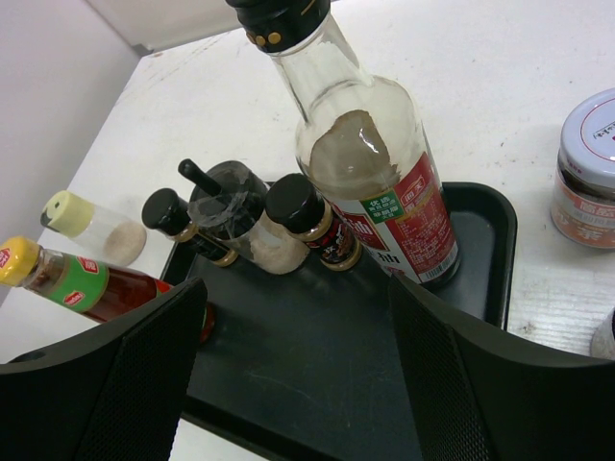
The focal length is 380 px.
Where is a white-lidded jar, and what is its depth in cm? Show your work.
Pixel: (116, 239)
Opposite edges: (83, 247), (103, 207)
Size in the image = sqrt((103 - 83)^2 + (247 - 207)^2) = 45 px
Physical size: about 5.3 cm
Depth = focal length * physical size / size in the image = 380 * 5.3 / 45 = 44.8 cm
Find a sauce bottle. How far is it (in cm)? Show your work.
Pixel: (97, 290)
Opposite edges: (73, 309), (88, 259)
Size in the image = sqrt((88 - 73)^2 + (309 - 259)^2) = 52 px
Physical size: about 3.9 cm
Depth = focal length * physical size / size in the image = 380 * 3.9 / 52 = 28.5 cm
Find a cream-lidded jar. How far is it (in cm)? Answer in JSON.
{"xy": [583, 194], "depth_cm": 21.7}
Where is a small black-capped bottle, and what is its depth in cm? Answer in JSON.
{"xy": [165, 210], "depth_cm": 33.2}
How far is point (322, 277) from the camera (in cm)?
35.4
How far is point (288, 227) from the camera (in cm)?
27.7
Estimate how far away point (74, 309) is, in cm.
28.2
